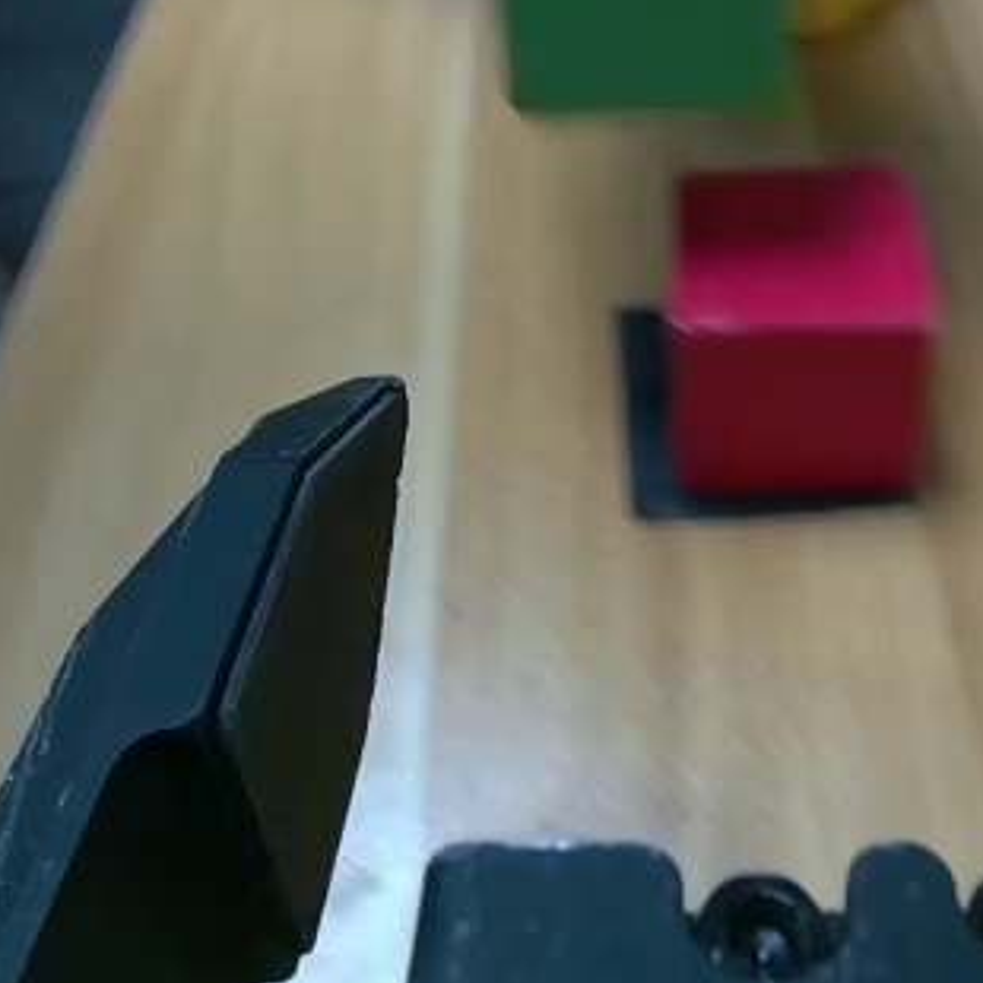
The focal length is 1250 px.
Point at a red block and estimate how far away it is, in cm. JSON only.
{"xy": [807, 312], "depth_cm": 18.8}
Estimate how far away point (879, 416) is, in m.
0.197
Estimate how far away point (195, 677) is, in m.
0.080
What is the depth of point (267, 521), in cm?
9.2
